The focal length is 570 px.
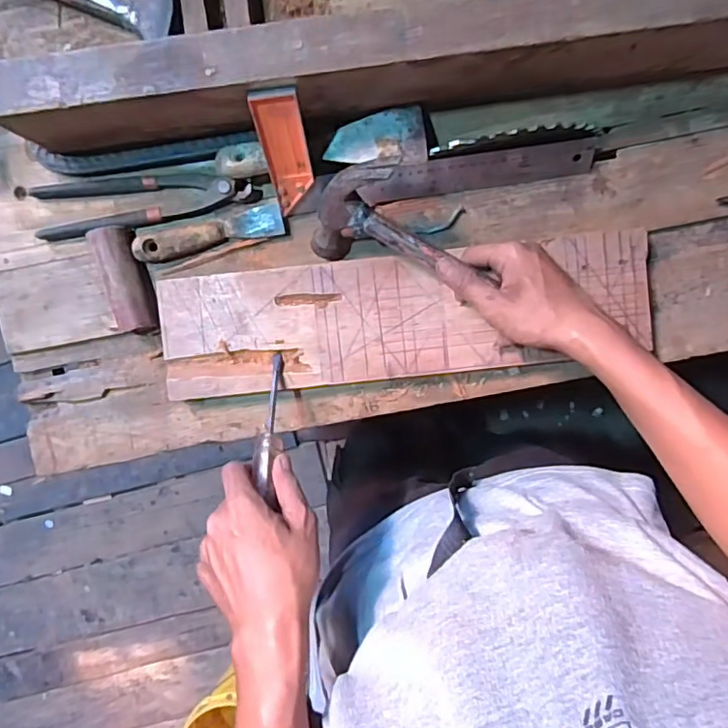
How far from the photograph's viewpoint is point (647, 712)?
0.246 m

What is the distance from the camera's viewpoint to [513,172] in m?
0.555

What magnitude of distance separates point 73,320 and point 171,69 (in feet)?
0.910

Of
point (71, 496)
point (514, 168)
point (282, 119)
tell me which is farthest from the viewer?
point (71, 496)

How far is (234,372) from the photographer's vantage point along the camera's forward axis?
570 millimetres

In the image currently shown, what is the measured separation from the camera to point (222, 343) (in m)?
0.562

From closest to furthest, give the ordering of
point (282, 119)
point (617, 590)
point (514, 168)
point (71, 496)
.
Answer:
point (617, 590) → point (282, 119) → point (514, 168) → point (71, 496)

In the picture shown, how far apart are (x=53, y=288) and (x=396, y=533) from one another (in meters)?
0.432

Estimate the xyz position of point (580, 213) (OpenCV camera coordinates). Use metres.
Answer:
(0.215, -0.149, 0.563)

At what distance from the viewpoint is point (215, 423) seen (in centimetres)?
59.5

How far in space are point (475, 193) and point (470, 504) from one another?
0.306 metres

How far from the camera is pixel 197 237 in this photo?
55.8cm

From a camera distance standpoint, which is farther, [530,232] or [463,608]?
[530,232]

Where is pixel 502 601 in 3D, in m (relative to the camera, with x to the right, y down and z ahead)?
(0.087, 0.149, 0.351)

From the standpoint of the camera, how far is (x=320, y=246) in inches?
21.76

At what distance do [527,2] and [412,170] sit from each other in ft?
0.524

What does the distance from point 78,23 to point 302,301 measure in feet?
1.127

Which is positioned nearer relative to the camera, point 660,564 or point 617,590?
point 617,590

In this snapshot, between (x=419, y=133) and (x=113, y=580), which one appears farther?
(x=113, y=580)

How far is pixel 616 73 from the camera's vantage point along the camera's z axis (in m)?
0.512

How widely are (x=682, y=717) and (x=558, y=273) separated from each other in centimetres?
33.5

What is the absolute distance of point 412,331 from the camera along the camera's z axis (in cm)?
55.4

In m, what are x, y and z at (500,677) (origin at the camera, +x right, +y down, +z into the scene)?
(0.072, 0.166, 0.297)
